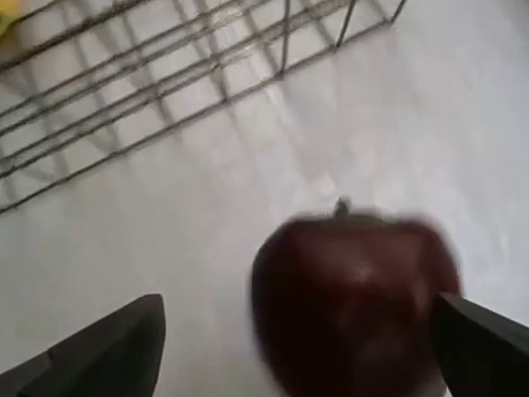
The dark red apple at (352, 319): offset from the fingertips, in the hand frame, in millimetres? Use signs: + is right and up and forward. 16, -10, 15
